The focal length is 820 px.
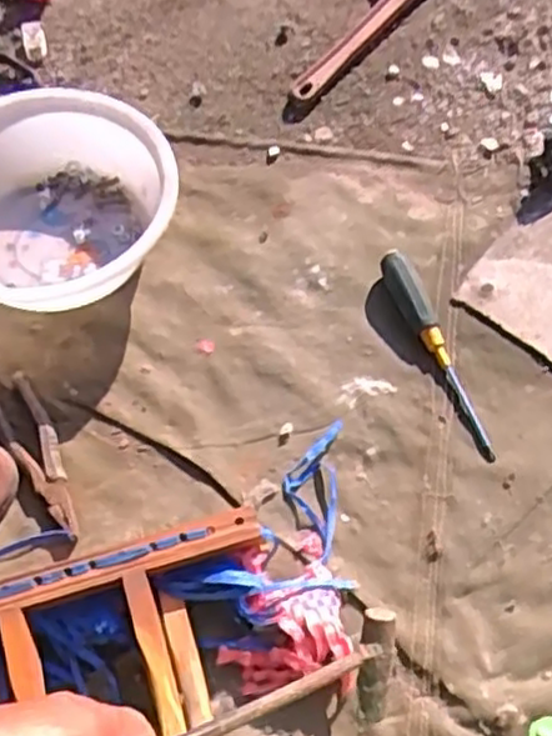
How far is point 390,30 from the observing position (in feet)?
3.166

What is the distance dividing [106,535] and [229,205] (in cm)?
37.7

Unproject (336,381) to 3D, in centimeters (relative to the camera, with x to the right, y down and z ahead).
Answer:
(5.9, 1.5, 79.1)

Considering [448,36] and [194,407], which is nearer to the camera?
[194,407]

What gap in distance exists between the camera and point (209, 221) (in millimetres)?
891

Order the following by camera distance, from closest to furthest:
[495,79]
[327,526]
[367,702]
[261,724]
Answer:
[367,702]
[261,724]
[327,526]
[495,79]

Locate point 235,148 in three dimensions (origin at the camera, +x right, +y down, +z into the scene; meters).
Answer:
(-0.044, -0.241, 0.946)

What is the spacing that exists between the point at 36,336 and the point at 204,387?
181mm

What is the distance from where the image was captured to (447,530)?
70.9 cm

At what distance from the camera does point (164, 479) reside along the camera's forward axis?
76.3 centimetres

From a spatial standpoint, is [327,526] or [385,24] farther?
[385,24]

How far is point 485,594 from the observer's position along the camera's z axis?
684 mm

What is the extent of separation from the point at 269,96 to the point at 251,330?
30.5cm

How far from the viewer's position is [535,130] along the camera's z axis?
89.5cm

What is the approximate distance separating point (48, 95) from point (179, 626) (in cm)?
57.1

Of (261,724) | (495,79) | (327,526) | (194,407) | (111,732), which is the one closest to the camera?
(111,732)

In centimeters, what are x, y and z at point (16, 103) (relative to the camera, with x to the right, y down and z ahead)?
(-26.6, -26.9, 89.4)

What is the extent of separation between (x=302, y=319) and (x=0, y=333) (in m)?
0.301

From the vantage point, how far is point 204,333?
828 millimetres

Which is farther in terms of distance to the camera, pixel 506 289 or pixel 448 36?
pixel 448 36

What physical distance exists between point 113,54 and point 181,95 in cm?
11.9

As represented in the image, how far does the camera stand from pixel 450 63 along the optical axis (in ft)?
3.124

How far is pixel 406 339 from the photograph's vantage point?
795 mm
